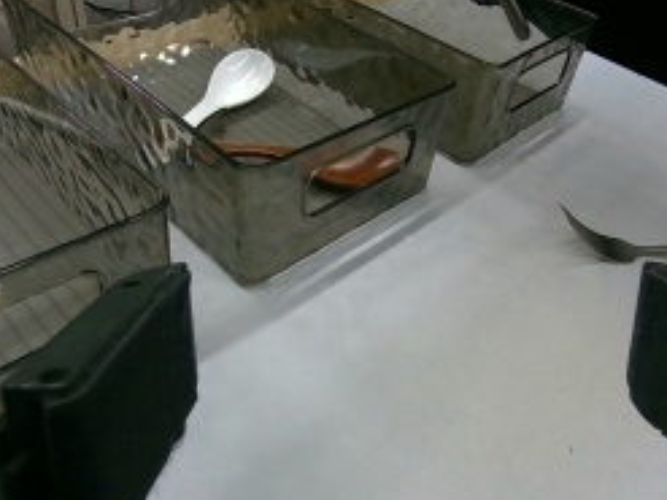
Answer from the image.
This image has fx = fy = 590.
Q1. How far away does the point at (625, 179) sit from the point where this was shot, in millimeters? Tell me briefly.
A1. The z-distance from the camera to the point at (625, 179) is 419 mm.

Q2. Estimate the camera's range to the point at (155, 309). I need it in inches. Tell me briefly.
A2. The camera sees the point at (155, 309) at a depth of 3.3 in.

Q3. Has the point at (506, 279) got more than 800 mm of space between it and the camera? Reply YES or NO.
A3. NO

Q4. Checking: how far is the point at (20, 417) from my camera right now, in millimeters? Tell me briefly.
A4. The point at (20, 417) sits 65 mm from the camera.

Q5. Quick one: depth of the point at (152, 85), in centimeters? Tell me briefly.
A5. The point at (152, 85) lies at roughly 44.3 cm from the camera.

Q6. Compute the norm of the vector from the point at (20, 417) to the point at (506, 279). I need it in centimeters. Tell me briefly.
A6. Taking depth into account, the point at (20, 417) and the point at (506, 279) are 29.7 cm apart.

